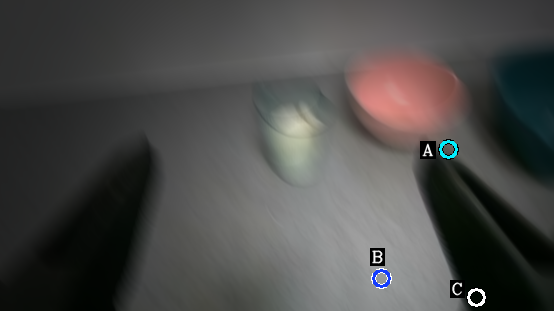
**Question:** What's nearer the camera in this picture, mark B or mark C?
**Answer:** mark C

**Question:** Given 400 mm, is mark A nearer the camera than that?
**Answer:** No

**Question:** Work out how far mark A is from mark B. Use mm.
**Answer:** 223

